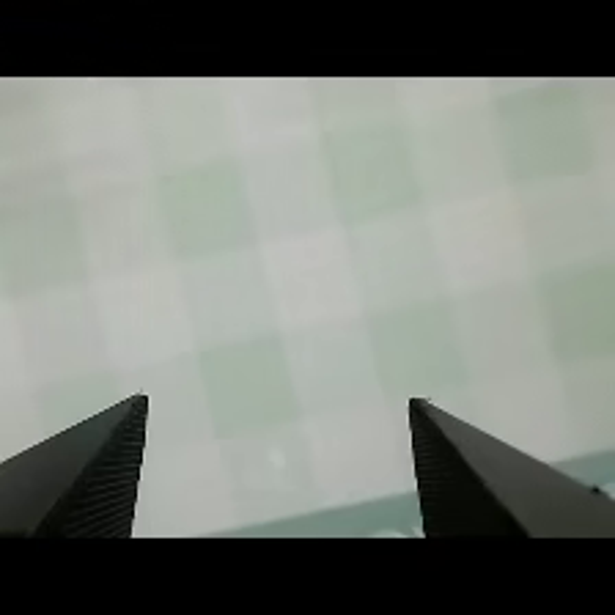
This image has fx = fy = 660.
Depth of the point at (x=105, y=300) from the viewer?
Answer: Roughly 29.6 cm.
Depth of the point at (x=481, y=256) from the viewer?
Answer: Roughly 29.0 cm.
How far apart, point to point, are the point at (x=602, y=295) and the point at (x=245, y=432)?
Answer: Roughly 16.8 cm.
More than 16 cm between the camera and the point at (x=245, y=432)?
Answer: Yes.
